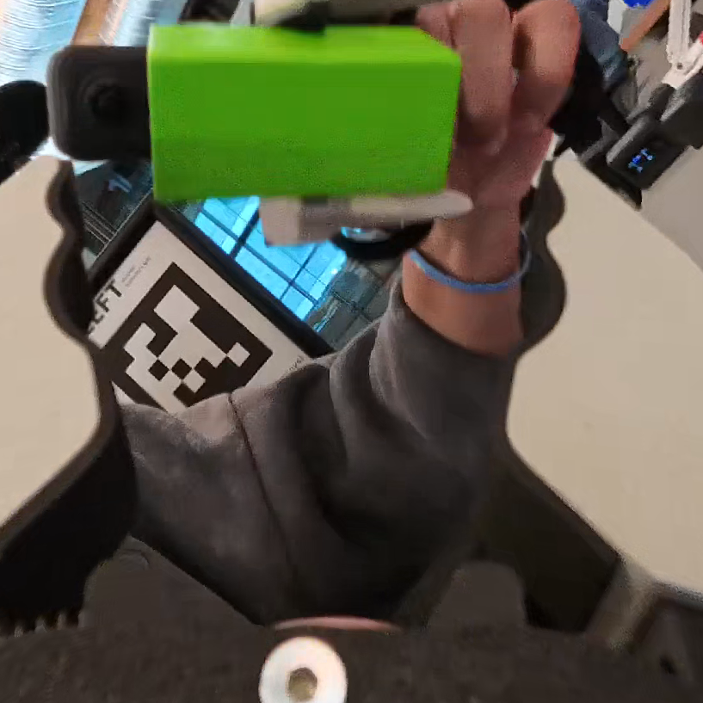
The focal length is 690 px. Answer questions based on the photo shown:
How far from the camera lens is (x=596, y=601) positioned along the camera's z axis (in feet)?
0.236

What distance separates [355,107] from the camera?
0.432ft

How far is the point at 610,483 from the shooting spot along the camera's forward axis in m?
0.074

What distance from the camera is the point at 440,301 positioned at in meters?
0.363

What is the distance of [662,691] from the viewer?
0.186 feet

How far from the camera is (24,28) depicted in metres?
2.934

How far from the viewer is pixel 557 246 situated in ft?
0.330

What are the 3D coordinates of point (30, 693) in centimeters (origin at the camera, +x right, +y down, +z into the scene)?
(-2.3, 2.3, 5.4)

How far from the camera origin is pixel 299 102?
0.129 m

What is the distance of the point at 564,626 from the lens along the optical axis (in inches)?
3.10
